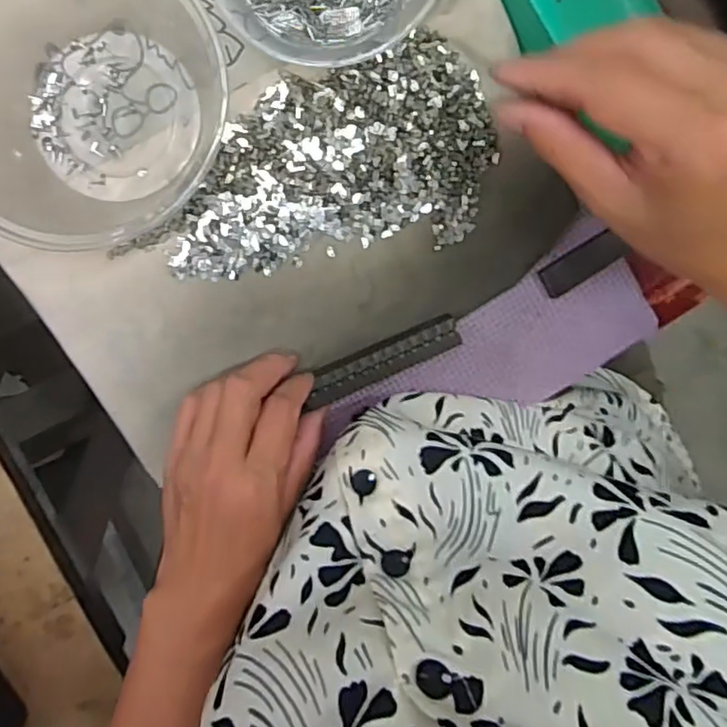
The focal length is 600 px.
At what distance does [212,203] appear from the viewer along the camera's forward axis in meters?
0.324

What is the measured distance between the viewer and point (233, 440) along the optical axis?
300mm

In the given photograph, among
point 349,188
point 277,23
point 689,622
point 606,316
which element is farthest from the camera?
point 606,316

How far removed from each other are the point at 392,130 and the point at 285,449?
0.180m

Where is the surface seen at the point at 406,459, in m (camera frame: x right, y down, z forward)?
(0.018, 0.042, 0.309)

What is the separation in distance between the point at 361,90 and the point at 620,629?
0.867 ft

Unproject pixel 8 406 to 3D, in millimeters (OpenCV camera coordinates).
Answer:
(-655, 76, 1058)

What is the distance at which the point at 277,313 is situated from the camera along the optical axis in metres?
0.351

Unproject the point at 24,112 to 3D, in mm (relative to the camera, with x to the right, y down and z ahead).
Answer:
(-196, -143, 298)

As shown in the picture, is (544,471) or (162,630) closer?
(544,471)

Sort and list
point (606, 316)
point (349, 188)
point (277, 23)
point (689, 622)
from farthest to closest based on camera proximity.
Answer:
point (606, 316)
point (349, 188)
point (277, 23)
point (689, 622)

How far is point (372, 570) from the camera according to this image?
11.01 inches

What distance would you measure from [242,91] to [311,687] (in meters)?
0.282

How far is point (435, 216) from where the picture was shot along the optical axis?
1.122ft

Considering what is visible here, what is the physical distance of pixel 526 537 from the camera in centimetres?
28.0

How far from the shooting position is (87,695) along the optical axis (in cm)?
38.1

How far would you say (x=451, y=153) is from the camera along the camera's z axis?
0.328 metres

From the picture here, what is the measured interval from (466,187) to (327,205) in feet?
0.264

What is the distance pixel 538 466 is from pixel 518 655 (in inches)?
3.07

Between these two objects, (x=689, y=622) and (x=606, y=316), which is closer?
(x=689, y=622)

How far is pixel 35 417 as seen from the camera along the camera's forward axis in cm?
110.1

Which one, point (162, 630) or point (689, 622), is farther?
point (162, 630)

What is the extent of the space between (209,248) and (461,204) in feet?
0.486
